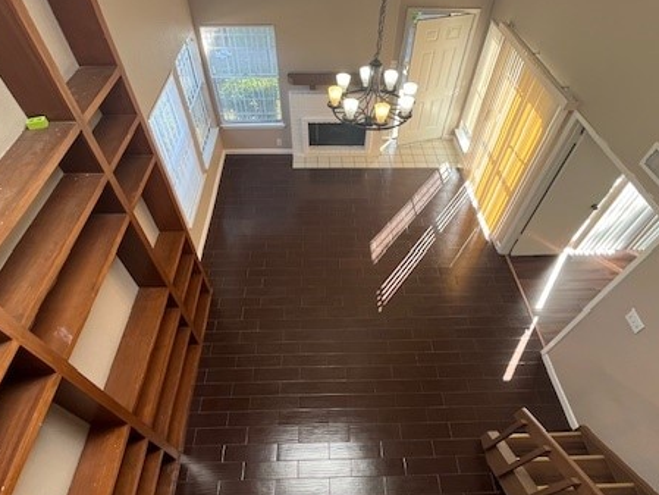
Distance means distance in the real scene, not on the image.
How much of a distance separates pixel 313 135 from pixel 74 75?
3725 mm

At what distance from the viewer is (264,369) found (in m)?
3.44

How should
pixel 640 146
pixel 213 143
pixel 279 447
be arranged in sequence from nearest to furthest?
1. pixel 640 146
2. pixel 279 447
3. pixel 213 143

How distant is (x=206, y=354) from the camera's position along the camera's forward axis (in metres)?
3.52

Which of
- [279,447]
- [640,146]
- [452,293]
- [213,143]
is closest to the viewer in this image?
[640,146]

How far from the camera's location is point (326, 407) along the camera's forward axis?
3223mm

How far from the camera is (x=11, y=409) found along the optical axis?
1.41 m

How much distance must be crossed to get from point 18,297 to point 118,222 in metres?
0.77

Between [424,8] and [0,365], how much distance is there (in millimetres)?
5129

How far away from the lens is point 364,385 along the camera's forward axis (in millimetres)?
3357

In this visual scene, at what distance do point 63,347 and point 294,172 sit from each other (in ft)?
13.6

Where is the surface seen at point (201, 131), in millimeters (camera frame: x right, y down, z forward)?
(-1569, -1424, 4892)

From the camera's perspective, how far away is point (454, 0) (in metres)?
4.65

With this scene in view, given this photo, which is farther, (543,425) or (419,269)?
(419,269)

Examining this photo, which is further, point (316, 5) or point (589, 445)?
point (316, 5)

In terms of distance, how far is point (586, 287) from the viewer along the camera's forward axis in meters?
4.23

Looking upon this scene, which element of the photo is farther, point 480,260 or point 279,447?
point 480,260

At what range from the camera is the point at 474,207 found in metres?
5.06

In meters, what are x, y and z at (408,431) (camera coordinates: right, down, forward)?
(0.63, 1.45, 3.10)

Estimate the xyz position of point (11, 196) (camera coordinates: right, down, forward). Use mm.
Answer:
(-1160, -186, 1450)

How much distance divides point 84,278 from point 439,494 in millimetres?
2693

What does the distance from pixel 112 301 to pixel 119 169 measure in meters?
0.83

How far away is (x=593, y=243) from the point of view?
4536mm
